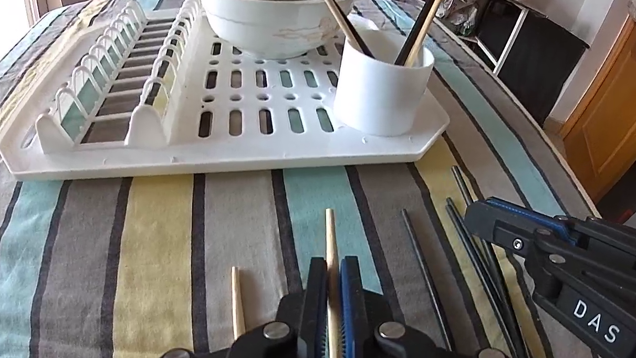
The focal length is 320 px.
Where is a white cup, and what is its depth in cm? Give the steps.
Location: (379, 95)
Opposite edges: (339, 71), (422, 96)
Size in pixels = sqrt((422 - 339)**2 + (96 - 71)**2) = 87 px
Actual size ~ 6.3 cm
Depth = focal length * actual size / size in pixels = 320 * 6.3 / 87 = 23.2 cm
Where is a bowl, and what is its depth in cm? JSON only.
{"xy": [263, 27], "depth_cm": 24.1}
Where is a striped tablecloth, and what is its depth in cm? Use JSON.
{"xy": [90, 242], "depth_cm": 14.9}
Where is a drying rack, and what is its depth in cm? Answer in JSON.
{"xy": [211, 158], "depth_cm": 19.2}
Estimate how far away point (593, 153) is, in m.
1.333
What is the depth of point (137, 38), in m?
0.295
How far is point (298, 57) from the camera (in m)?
0.310
